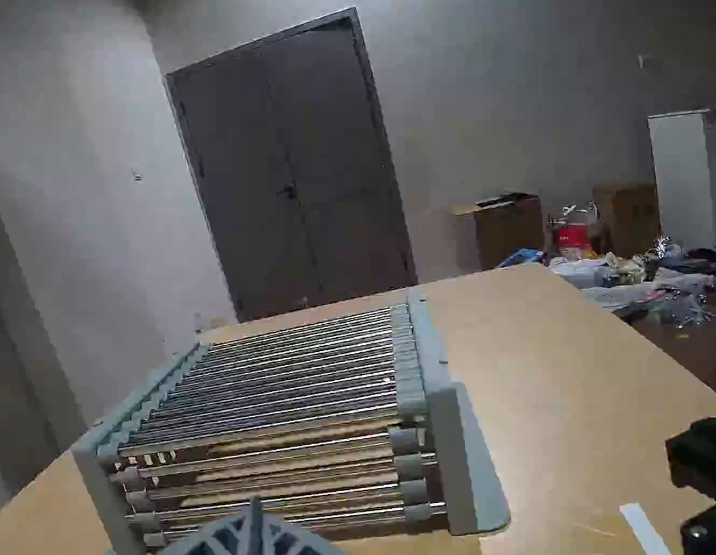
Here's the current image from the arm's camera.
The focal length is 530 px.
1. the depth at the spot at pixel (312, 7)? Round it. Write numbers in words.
Thirteen feet.
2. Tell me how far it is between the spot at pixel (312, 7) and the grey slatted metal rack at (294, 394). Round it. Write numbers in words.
Fourteen feet.
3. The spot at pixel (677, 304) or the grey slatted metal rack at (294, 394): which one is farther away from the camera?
The spot at pixel (677, 304).
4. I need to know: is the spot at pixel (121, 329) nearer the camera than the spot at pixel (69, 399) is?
No.
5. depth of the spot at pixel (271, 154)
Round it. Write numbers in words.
Fourteen feet.
